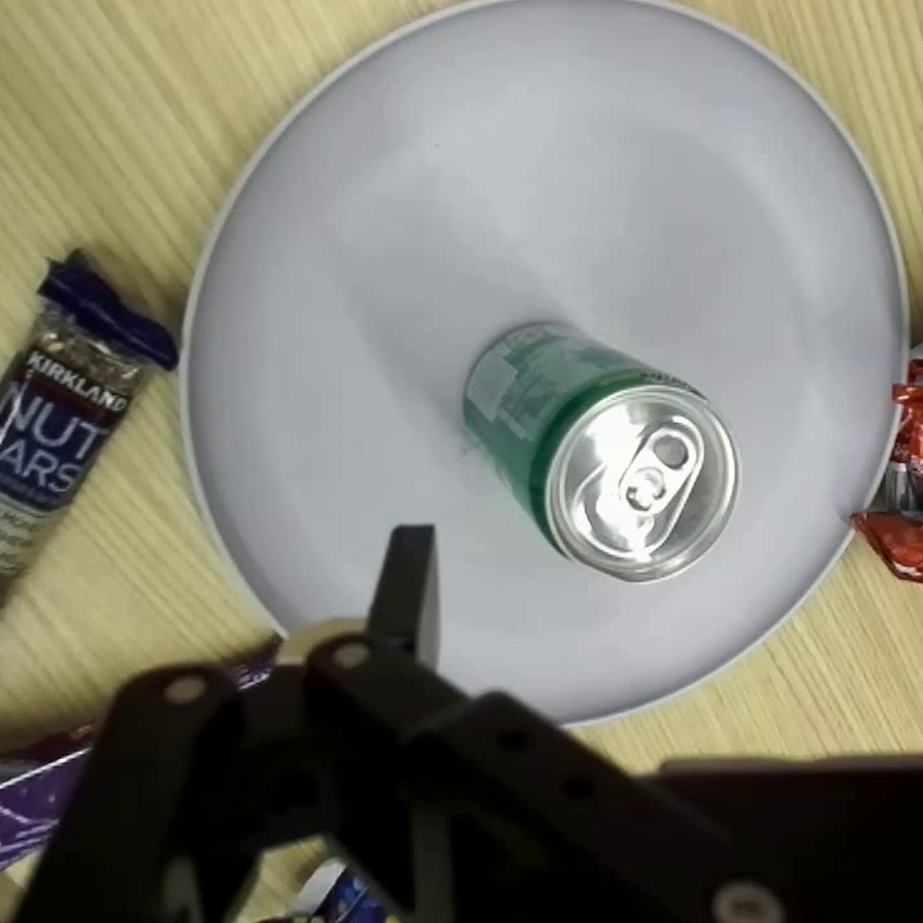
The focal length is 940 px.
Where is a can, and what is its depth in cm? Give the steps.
Location: (605, 440)
Edge pixels: (552, 542), (639, 361)
Span in pixels = sqrt((639 - 552)**2 + (542 - 361)**2) = 201 px
Real span ~ 5.3 cm
Distance = focal length * real span / span in pixels = 940 * 5.3 / 201 = 24.8 cm
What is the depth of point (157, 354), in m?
0.29
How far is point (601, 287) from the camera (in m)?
0.33
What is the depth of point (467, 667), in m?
0.36
